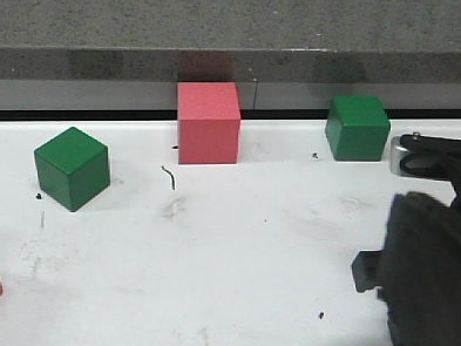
How far from the camera would you say the green cube near (73, 160) is? A rough figure will do.
Answer: 51 centimeters
Find the true width of the green cube near (73, 160). A rough figure will do.
Answer: 7 centimeters
